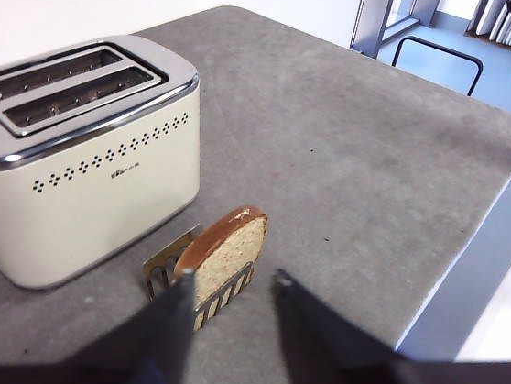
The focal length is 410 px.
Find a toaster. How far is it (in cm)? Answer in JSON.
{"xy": [69, 146], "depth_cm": 34.6}
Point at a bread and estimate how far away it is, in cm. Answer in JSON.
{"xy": [230, 244], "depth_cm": 33.3}
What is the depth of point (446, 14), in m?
3.29
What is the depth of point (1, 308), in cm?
42.5
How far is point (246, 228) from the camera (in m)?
0.34
